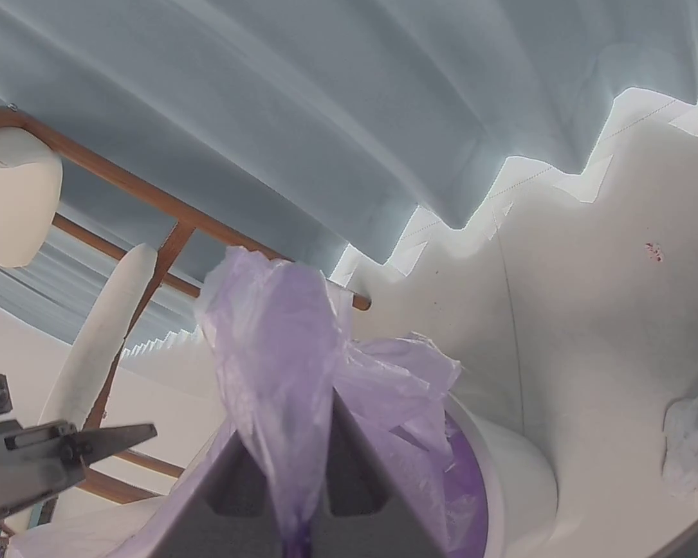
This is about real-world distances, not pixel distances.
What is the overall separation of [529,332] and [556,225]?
169 mm

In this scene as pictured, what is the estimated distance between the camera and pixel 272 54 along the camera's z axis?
0.331 metres

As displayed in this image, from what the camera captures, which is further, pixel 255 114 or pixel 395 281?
pixel 395 281

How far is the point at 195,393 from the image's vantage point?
3.454 feet

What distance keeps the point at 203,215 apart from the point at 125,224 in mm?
319

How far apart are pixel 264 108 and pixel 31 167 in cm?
36.5

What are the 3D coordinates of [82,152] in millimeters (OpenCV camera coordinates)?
(-382, -169, 362)

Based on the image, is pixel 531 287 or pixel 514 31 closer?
pixel 514 31

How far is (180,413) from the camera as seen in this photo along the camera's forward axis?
42.45 inches

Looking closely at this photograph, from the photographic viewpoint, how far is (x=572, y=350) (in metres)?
0.395

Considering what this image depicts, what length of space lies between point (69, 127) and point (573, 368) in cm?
88.3

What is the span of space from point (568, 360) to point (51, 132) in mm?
769

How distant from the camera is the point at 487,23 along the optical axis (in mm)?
295

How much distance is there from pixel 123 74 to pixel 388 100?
1.268 feet

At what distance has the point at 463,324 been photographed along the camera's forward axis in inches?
20.96

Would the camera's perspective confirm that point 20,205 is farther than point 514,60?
Yes

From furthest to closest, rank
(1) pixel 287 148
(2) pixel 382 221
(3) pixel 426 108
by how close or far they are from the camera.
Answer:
(2) pixel 382 221
(1) pixel 287 148
(3) pixel 426 108

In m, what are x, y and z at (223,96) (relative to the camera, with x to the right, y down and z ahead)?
(-0.184, -0.269, 0.424)

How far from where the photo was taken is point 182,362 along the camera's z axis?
1246mm

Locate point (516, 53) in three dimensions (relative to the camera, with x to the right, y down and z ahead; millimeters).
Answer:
(209, -253, 320)

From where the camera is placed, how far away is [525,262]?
0.494 m

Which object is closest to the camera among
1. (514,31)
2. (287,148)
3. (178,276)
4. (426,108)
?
(514,31)

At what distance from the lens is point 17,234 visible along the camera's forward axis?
0.475 meters
